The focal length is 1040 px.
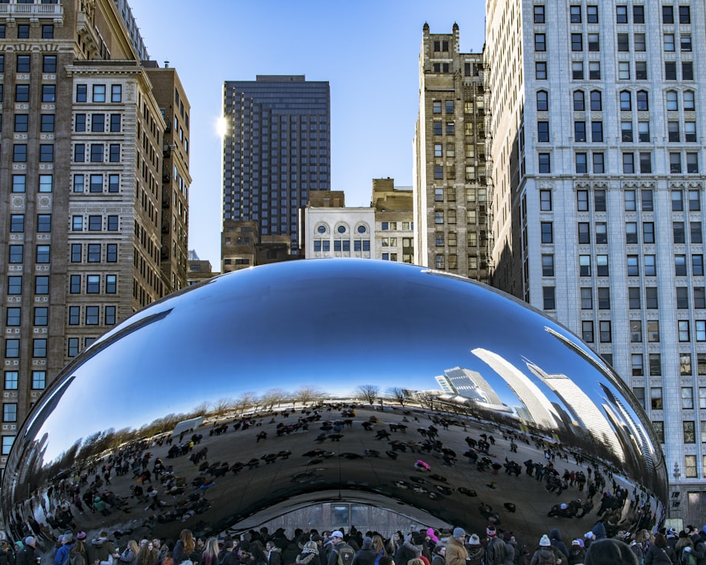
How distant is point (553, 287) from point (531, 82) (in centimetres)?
1459

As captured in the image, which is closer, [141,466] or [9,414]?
[141,466]

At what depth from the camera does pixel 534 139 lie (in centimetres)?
7233

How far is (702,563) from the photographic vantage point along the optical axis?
59.6 feet

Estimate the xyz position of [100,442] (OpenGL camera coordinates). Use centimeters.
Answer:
(-223, -142, -925)

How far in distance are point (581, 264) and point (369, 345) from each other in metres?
63.1

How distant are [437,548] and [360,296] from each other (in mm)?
4617

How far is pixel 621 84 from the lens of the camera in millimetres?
72988

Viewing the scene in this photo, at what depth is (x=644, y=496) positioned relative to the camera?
999 centimetres

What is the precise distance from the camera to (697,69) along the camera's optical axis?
7295cm

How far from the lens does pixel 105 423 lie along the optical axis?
925 centimetres

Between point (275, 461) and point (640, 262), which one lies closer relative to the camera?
point (275, 461)

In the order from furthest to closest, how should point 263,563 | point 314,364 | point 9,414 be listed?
point 9,414 > point 263,563 > point 314,364

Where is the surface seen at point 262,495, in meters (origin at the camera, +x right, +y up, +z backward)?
(-0.93, -2.18, -10.66)

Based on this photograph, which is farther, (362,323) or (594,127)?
(594,127)

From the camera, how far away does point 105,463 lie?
9.29m

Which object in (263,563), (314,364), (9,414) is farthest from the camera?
(9,414)

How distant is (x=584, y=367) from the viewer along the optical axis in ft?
33.2

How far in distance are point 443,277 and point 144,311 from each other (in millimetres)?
3042

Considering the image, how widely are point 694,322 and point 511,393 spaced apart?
63.4m

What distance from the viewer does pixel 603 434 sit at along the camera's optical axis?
31.8ft

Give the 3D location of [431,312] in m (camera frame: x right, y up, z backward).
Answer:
(0.73, -0.28, -9.80)

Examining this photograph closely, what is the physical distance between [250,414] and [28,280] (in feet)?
205
